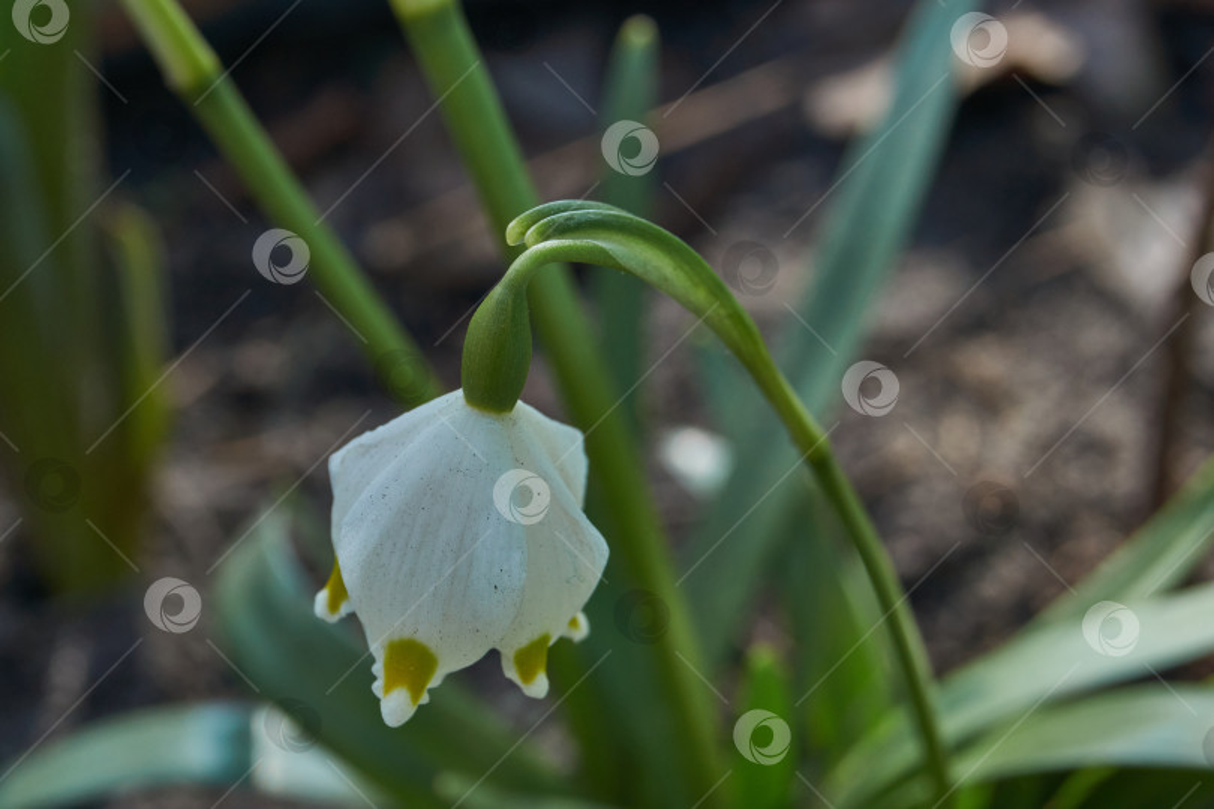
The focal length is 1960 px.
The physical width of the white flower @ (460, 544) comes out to 1.9 cm.
